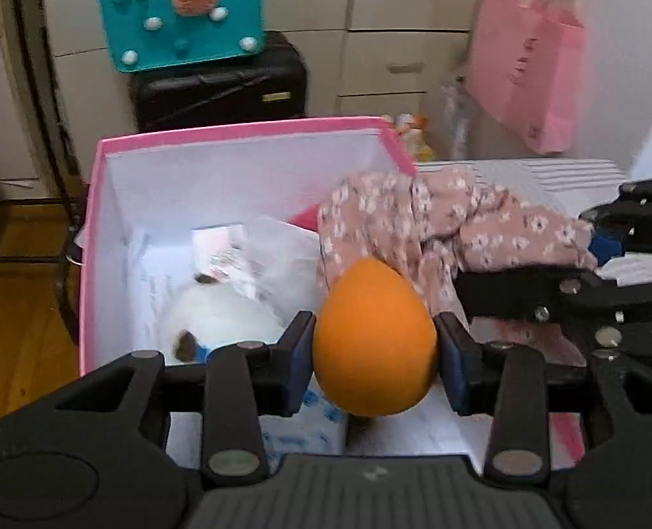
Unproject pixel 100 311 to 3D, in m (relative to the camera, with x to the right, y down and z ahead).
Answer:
(-0.119, 0.027, 0.236)

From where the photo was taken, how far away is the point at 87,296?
8.51 inches

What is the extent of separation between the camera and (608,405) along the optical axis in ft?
0.234

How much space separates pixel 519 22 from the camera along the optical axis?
2.690 ft

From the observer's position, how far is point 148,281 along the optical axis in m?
0.350

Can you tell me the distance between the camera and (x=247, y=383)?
95 millimetres

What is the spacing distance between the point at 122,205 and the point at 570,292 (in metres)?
0.302

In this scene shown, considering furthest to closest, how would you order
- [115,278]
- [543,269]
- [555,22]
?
1. [555,22]
2. [115,278]
3. [543,269]

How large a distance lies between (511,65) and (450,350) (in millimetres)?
928

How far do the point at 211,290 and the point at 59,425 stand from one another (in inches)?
7.96

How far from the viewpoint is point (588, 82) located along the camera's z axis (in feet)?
2.483

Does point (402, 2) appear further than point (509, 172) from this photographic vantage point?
Yes

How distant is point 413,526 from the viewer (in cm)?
4.9

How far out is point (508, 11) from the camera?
834 mm

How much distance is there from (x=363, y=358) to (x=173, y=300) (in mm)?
162

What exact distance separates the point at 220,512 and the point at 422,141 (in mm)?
1289

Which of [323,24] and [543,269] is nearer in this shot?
[543,269]

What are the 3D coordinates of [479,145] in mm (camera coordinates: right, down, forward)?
(386, -297, 1148)

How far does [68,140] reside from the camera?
110.5 centimetres

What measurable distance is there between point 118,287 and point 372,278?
21.7 centimetres

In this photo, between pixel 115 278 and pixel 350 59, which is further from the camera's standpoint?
pixel 350 59

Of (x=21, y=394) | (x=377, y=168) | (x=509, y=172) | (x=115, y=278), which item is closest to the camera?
(x=115, y=278)

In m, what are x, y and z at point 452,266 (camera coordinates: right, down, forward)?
(0.040, 0.001, 0.152)
